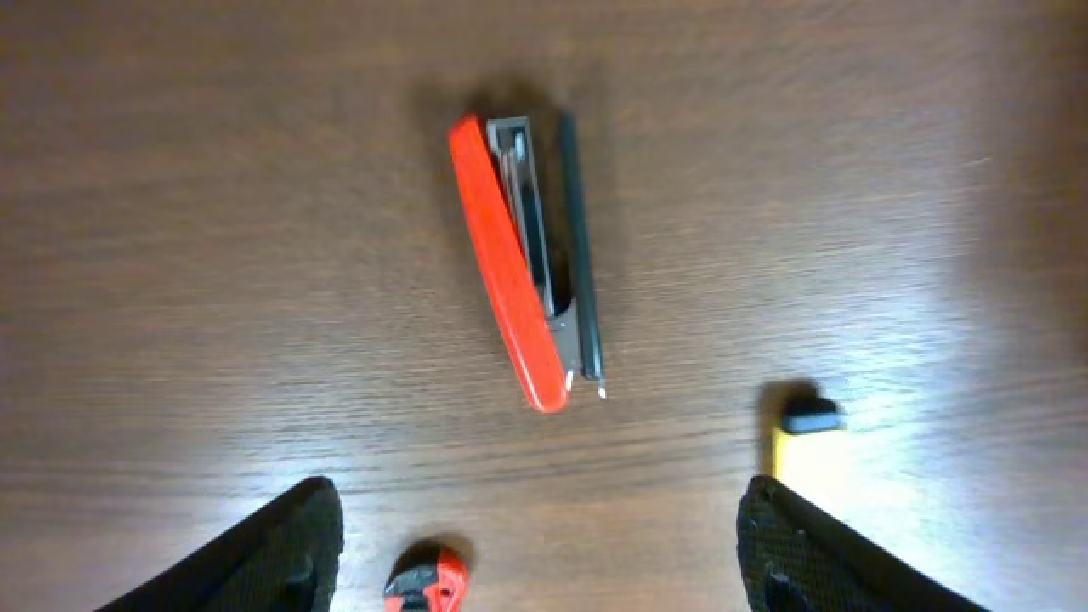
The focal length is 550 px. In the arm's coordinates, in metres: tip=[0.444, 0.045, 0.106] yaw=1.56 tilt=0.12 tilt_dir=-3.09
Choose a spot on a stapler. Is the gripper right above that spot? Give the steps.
Stapler: at (534, 264)
Going straight down, the gripper lands at: (544, 311)
Gap right in the picture ≈ -0.003 m
Gap up in the picture ≈ 0.016 m
Picture right, in the arm's axes = (cos(yaw), sin(yaw)) = (cos(1.56), sin(1.56)) = (0.011, 1.000)
Picture up, in the arm's axes = (-sin(yaw), cos(yaw)) = (-1.000, 0.011)
Move = gap right × picture right + gap up × picture up = -0.003 × (0.011, 1.000) + 0.016 × (-1.000, 0.011) = (-0.016, -0.003) m
Target = tip + move = (0.444, 0.045) + (-0.016, -0.003) = (0.428, 0.042) m
Distance to move = √((-0.016)² + (-0.003)²) = 0.016 m
Lined up (within 0.02 m)? 0.016 < 0.02, so yes
